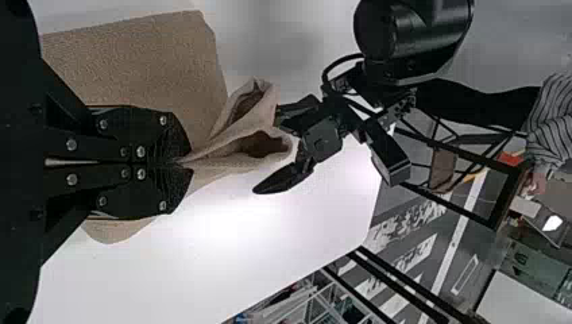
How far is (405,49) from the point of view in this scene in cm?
36.6

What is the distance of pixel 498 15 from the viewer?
8.766 ft

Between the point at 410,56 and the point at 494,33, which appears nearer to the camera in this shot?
the point at 410,56

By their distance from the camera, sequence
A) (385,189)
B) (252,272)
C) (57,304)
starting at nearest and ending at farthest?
(57,304) → (252,272) → (385,189)

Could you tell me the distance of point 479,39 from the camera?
261.8 cm

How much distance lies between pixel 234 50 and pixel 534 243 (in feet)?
31.550

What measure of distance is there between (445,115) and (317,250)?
1.694 meters

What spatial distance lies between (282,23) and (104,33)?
22.9 centimetres

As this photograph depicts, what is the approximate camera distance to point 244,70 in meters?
0.405

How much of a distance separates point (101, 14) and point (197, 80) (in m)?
0.112

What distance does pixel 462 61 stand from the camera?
2558 mm

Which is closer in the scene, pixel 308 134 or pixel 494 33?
pixel 308 134

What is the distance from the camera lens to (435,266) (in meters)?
4.664

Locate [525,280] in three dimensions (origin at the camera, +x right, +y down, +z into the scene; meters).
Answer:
(5.839, 2.966, 7.215)

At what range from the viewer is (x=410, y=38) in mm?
358

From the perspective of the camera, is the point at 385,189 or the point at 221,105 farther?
the point at 385,189

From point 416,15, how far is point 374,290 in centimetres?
348.1

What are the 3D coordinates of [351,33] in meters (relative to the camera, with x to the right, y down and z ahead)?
(0.107, -0.224, 0.511)

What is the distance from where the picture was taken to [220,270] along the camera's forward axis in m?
0.505

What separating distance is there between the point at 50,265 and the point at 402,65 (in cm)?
49.3

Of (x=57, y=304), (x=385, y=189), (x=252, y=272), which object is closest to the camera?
(x=57, y=304)

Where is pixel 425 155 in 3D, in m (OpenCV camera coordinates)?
(1.352, -0.048, 2.921)

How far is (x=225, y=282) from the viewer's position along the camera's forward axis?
52.4 cm
